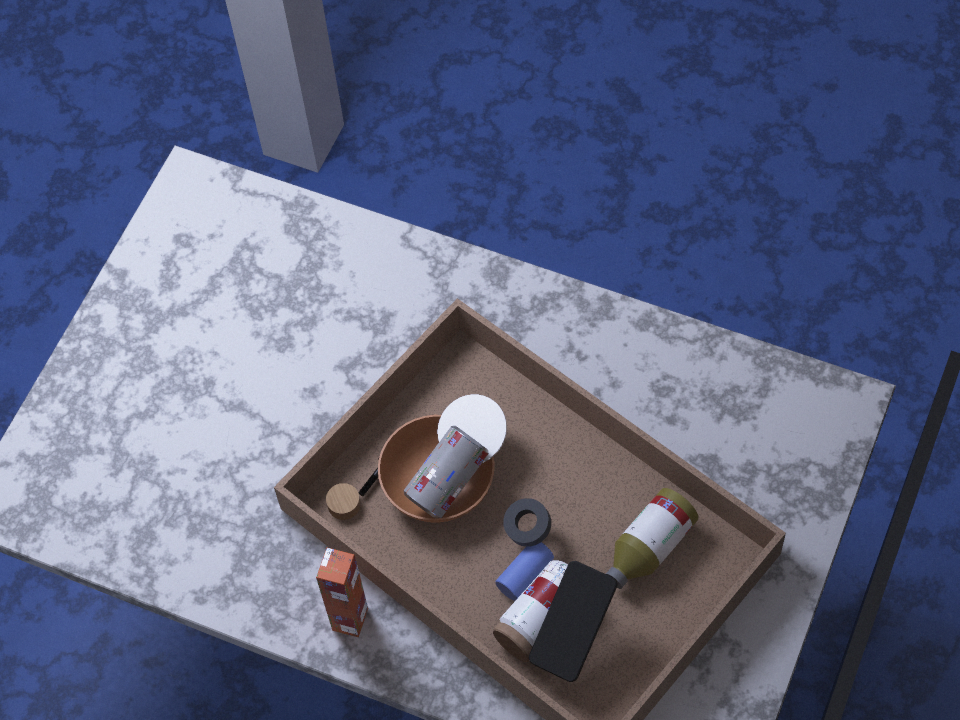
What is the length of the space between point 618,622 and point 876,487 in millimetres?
1108

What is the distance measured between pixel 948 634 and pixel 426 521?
4.043 ft

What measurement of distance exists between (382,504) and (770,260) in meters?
1.380

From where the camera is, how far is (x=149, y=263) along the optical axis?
9.853 ft

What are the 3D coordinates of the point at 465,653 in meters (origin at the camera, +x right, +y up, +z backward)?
(-0.020, -0.406, -2.659)

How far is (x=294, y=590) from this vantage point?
8.952ft

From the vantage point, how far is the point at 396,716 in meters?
3.456

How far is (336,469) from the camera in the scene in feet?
9.233

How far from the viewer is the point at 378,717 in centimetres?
345.6

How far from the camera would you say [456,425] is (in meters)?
2.772

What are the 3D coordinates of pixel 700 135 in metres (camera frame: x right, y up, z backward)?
(0.463, 0.472, -4.036)

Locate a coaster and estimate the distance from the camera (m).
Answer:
(476, 421), 2.764 m

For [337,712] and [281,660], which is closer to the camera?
[281,660]

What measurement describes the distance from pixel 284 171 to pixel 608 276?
72.5cm

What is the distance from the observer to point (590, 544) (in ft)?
8.989

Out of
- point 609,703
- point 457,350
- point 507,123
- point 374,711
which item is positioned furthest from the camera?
point 507,123

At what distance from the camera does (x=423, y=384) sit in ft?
9.435
